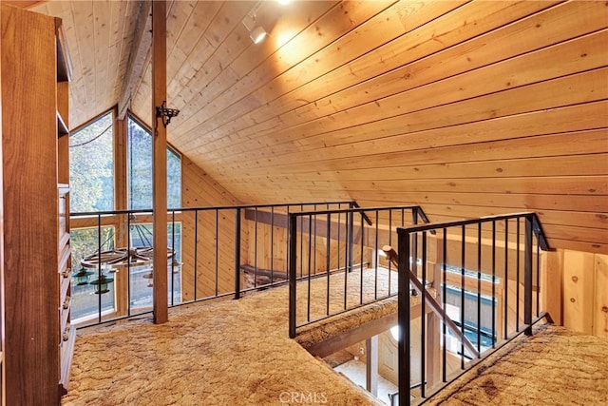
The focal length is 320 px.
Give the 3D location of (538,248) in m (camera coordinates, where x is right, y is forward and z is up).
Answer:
(1.89, 2.58, -0.37)

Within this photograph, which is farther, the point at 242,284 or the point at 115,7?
the point at 242,284

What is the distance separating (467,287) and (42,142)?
166 inches

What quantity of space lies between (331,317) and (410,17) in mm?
2069

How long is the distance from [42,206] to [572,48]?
2.39 meters

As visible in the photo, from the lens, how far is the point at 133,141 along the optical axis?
586 cm

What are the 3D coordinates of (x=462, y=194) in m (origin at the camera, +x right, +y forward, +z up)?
(1.34, 2.71, 0.07)

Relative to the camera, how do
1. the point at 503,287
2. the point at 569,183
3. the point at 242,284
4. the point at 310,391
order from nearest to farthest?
the point at 310,391, the point at 569,183, the point at 503,287, the point at 242,284

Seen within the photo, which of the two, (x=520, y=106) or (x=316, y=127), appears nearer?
(x=520, y=106)

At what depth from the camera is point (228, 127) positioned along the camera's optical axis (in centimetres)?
400

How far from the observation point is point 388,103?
2.24 metres

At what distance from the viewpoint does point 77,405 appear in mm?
1550

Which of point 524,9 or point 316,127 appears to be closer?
point 524,9

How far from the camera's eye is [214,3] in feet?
7.37

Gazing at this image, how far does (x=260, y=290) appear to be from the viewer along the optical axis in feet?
11.0

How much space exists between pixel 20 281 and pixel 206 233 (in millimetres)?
5402

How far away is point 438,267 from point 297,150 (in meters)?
2.15

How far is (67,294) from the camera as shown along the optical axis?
1.96m

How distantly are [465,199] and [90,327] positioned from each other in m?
3.19

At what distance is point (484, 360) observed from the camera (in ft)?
6.53

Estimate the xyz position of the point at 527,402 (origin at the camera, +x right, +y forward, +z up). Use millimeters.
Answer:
(1126, 1606, -1004)

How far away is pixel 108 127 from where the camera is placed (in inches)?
221

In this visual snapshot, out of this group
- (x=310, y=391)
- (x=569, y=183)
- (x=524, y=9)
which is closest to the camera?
(x=524, y=9)
